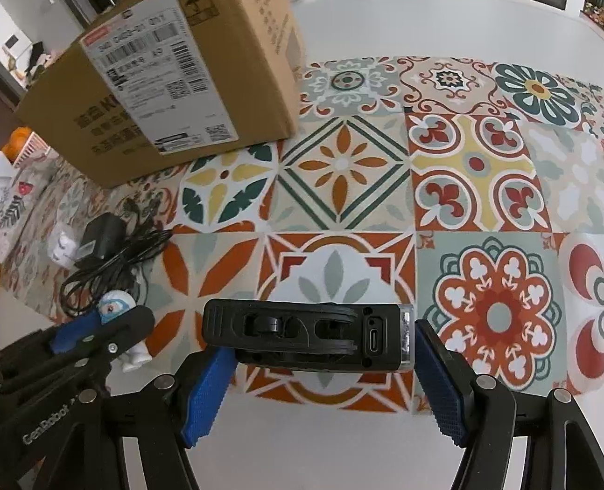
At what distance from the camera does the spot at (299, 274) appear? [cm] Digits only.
16.4
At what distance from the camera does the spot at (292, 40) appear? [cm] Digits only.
20.5
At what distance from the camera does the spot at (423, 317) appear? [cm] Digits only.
13.4
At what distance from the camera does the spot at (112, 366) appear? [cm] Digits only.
17.8
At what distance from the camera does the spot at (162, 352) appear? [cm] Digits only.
17.0
